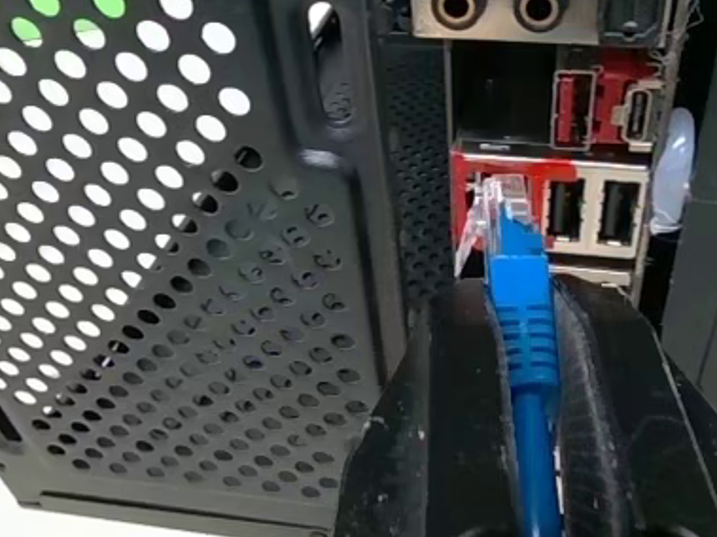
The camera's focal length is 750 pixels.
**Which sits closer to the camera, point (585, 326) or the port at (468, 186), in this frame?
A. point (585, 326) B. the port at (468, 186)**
A

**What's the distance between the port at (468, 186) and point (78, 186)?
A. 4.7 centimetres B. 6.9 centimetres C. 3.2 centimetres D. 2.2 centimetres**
B

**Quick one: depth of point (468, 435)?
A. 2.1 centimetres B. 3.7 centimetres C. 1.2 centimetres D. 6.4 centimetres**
D

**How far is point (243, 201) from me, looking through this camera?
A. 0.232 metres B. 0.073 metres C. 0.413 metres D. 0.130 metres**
D

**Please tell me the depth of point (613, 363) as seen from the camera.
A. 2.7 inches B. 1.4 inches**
A

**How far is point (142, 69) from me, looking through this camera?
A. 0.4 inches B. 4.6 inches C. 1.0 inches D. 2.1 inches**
B

